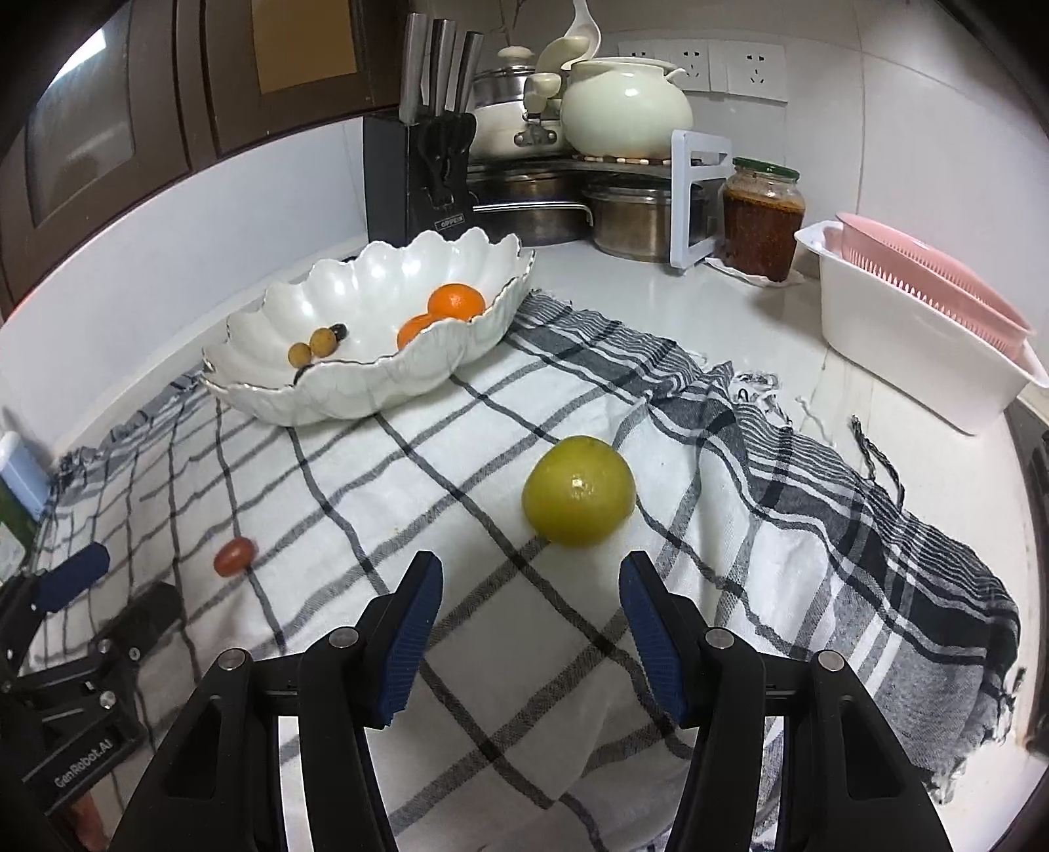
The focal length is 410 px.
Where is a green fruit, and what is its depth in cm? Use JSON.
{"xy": [577, 495], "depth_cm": 15.3}
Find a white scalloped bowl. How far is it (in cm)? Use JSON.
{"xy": [373, 294], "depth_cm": 37.5}
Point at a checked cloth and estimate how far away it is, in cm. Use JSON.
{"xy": [533, 735], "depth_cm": 12.0}
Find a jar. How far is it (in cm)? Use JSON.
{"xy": [762, 196], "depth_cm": 32.2}
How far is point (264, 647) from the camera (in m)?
0.146
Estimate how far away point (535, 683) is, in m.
0.135
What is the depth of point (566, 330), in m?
0.314
